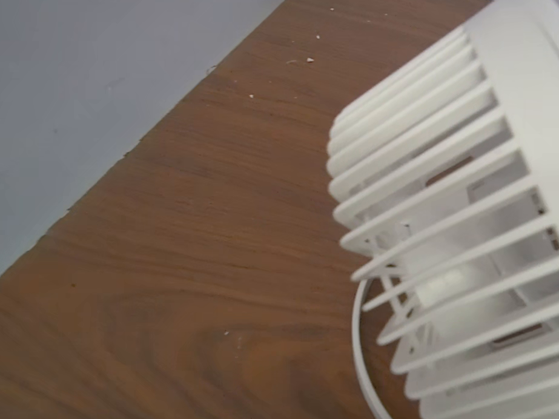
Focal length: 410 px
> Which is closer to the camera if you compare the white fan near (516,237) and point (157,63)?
The white fan near (516,237)
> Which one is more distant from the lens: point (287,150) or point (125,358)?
Point (287,150)
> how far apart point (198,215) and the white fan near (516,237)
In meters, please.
0.213 m
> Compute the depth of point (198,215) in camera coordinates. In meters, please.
0.273 m
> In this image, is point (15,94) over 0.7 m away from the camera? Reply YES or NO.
NO
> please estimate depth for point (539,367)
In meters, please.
0.089 m
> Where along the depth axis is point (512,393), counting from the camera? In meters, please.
0.091 m
